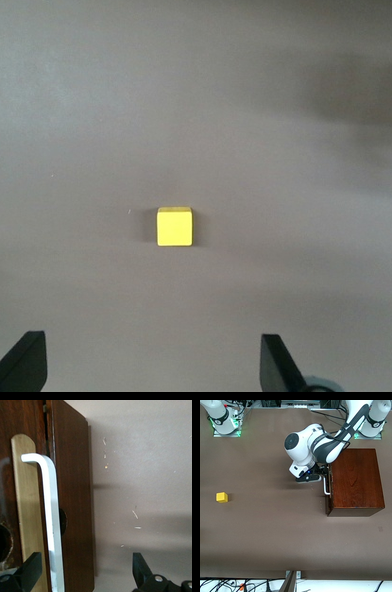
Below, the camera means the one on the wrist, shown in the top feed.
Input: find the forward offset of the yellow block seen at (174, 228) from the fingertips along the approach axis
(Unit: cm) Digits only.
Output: 36.1
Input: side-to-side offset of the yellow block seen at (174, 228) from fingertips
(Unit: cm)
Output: right 0.5
